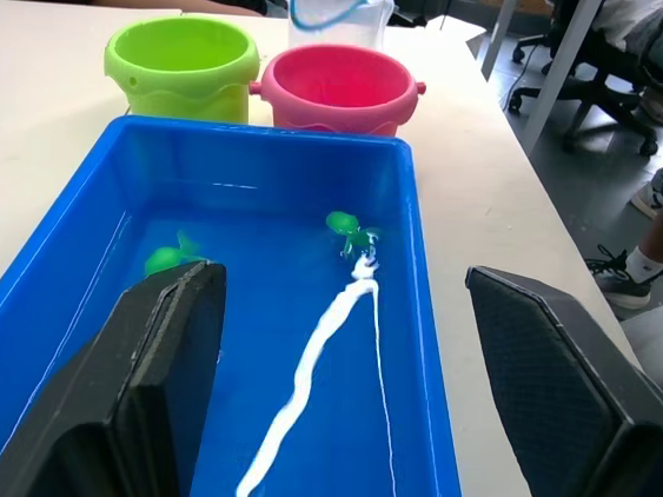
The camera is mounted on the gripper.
How far away from the viewer does pixel x=488, y=204 sit, in m?
0.391
Which of pixel x=52, y=257 or pixel x=112, y=126 is the shorter distance from the camera?
pixel x=52, y=257
Of pixel x=577, y=306 and pixel x=245, y=59, which has the smaller depth?
pixel x=577, y=306
Depth reading at pixel x=156, y=397, in m?
0.058
Tell me how far it is between pixel x=112, y=126 and pixel x=577, y=306. Report lengths in m.
0.299
Find the distance between pixel x=390, y=104 and the camera. Report lengths in m.
0.324
Measure pixel x=488, y=204 to pixel x=245, y=59, straight line. Report lengths in m.
0.225
